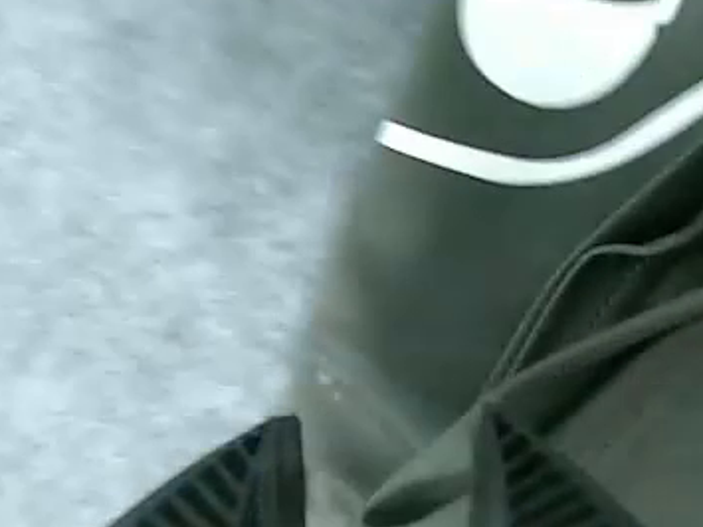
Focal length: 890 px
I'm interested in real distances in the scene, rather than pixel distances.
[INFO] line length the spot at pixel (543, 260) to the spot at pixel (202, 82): 8.4 centimeters
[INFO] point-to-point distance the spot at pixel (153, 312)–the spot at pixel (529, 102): 9.8 centimeters
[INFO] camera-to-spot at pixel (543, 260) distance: 18.4 centimeters
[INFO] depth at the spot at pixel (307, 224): 19.9 centimeters
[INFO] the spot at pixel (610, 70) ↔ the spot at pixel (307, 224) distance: 7.1 centimeters
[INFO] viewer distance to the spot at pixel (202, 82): 19.9 centimeters
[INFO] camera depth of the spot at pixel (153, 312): 21.1 centimeters
